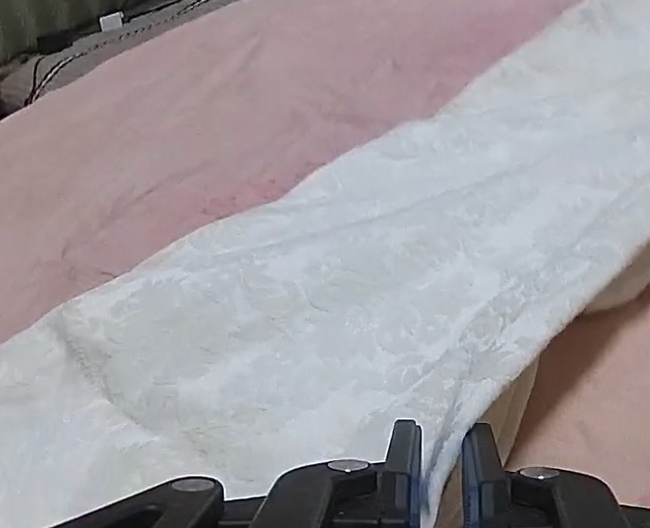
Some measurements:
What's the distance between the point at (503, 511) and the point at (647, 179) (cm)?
Straight line: 15.8 centimeters.
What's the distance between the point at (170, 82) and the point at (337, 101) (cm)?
Straight line: 22.3 centimeters.
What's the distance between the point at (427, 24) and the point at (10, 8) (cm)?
Straight line: 113.6 centimeters.
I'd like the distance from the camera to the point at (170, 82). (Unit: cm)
It's about 59.3 centimeters away.
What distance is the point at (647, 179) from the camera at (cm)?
Maybe 21.7 centimeters.
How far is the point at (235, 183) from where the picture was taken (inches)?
14.5 inches, roughly.
